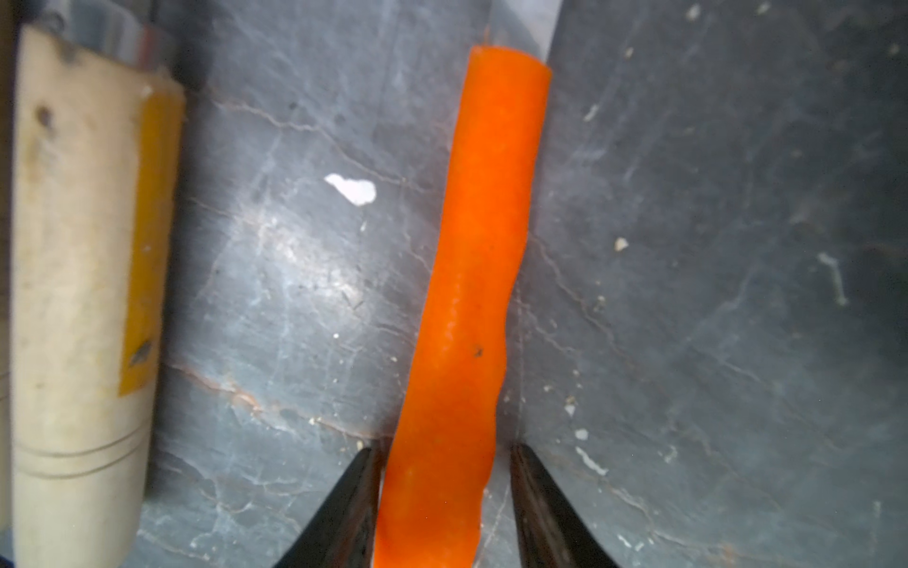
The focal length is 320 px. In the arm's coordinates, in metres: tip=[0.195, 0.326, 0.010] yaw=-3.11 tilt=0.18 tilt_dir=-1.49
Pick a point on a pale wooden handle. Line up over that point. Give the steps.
Pale wooden handle: pixel (99, 115)
Spot straight below the gripper: (447, 465)
Offset right in the image ≈ -0.058 m
Offset up in the image ≈ 0.085 m
Image right, in the arm's axes = (cos(yaw), sin(yaw)) = (cos(-3.11), sin(-3.11)) = (-1.000, -0.032)
Image up, in the arm's axes = (-sin(yaw), cos(yaw)) = (0.032, -1.000)
Move = offset right · image right + offset up · image up = -0.058 · (-1.000, -0.032) + 0.085 · (0.032, -1.000) = (0.061, -0.083) m
Target = tip + move = (0.195, 0.326) + (0.061, -0.083) = (0.256, 0.243) m
Length of the move = √(0.061² + (-0.083)²) = 0.103 m
Already lined up (within 0.02 m)? 0.103 ≥ 0.02, so no
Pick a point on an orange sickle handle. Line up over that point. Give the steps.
Orange sickle handle: pixel (442, 450)
Spot straight below the gripper: (447, 465)
Offset right in the image ≈ -0.001 m
Offset up in the image ≈ 0.020 m
Image right, in the arm's axes = (cos(yaw), sin(yaw)) = (cos(-3.11), sin(-3.11)) = (-1.000, -0.032)
Image up, in the arm's axes = (-sin(yaw), cos(yaw)) = (0.032, -1.000)
Move = offset right · image right + offset up · image up = -0.001 · (-1.000, -0.032) + 0.020 · (0.032, -1.000) = (0.002, -0.020) m
Target = tip + move = (0.195, 0.326) + (0.002, -0.020) = (0.197, 0.306) m
Length of the move = √(0.002² + (-0.020)²) = 0.02010 m
Already lined up (within 0.02 m)? 0.02010 ≥ 0.02, so no
